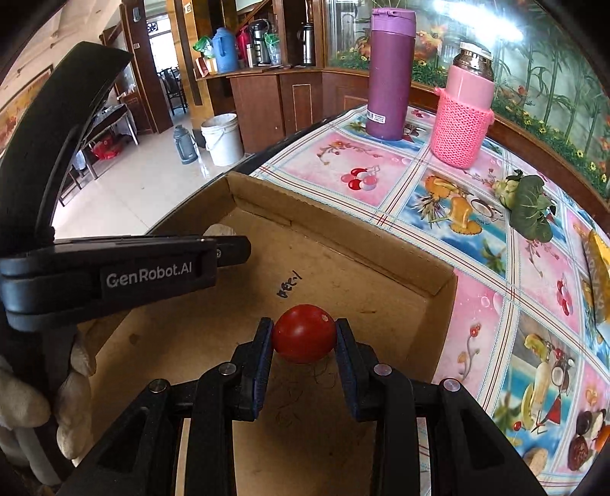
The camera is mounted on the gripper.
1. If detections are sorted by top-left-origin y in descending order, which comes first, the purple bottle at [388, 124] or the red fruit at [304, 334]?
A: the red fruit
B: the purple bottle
A
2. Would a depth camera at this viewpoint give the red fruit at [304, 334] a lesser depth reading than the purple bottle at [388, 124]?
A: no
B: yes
B
